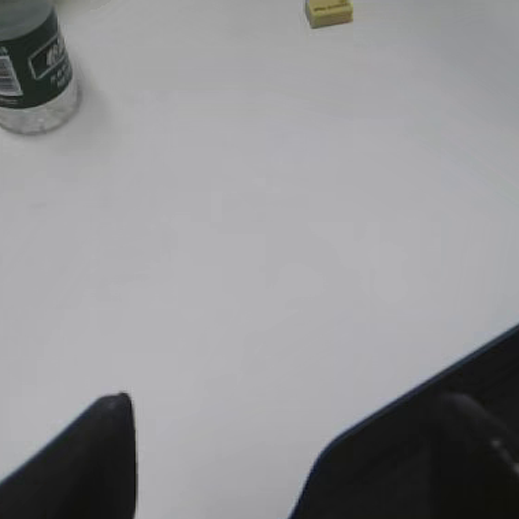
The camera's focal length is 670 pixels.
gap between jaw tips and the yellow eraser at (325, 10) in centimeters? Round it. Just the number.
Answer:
44
